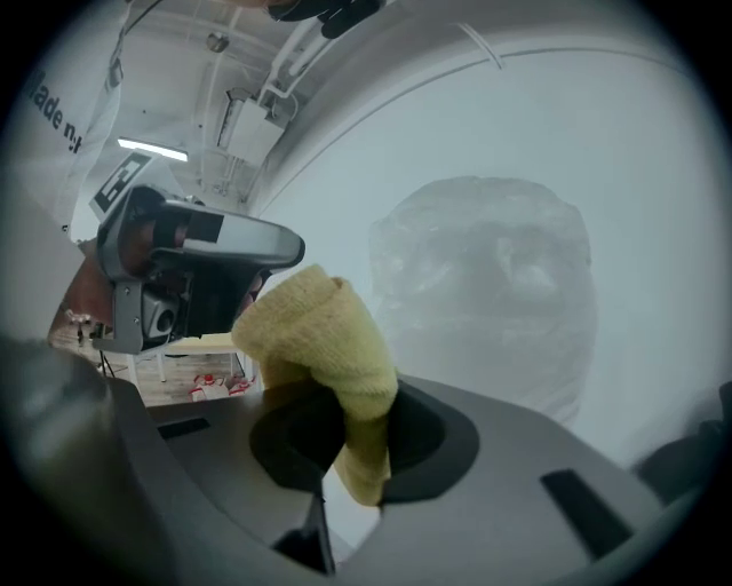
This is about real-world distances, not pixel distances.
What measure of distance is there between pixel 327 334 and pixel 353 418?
0.05 m

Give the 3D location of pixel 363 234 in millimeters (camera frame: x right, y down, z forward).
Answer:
(-16, -188, 587)

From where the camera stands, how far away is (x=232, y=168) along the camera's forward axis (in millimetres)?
1968

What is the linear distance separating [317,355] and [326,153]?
117.7cm

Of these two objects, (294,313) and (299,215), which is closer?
(294,313)

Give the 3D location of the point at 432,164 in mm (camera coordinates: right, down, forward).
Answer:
(194, -370, 435)

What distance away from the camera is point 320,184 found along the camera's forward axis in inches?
33.32

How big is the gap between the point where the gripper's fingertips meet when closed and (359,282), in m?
0.47

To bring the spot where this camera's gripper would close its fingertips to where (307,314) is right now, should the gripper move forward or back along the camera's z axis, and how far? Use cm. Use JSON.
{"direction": "back", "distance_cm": 3.2}

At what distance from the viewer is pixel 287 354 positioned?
71mm

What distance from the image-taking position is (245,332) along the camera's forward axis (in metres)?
0.07

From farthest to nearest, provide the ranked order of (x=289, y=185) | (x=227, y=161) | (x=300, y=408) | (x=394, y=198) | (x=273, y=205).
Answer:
(x=227, y=161) → (x=273, y=205) → (x=289, y=185) → (x=394, y=198) → (x=300, y=408)

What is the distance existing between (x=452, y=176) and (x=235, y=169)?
127.01 inches

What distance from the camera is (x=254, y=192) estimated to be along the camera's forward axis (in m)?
2.32

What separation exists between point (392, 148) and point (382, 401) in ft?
2.46

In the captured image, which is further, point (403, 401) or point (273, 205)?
point (273, 205)

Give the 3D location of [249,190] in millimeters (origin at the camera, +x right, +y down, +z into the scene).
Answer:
(-2148, -1780, 2557)

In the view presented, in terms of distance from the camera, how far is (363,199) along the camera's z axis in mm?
608

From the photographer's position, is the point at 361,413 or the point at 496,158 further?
the point at 496,158

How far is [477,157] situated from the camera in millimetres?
345

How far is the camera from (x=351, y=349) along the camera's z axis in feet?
0.24

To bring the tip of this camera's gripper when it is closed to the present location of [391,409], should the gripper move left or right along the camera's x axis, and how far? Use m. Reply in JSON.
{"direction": "right", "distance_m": 0.020}

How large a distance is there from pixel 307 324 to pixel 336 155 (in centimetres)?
103.3

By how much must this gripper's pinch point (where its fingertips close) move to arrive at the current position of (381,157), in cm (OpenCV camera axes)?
(5.9, -55.6, 46.7)

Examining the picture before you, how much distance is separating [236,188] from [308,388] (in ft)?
12.70

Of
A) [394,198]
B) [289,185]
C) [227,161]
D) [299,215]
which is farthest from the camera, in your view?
[227,161]

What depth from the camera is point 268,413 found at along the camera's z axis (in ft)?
0.18
